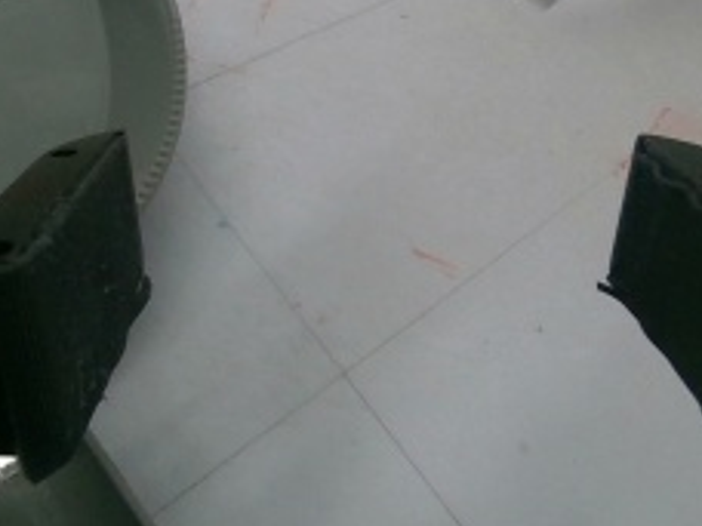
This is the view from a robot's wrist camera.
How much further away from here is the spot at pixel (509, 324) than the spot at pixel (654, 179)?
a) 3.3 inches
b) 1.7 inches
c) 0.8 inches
a) 3.3 inches
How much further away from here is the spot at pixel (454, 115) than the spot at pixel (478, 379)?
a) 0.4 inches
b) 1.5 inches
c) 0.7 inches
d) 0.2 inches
b) 1.5 inches
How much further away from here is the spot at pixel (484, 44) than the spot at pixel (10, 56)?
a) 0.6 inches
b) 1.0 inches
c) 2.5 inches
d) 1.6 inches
d) 1.6 inches
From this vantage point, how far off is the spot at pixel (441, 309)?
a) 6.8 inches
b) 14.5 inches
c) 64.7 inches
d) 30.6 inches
a) 6.8 inches
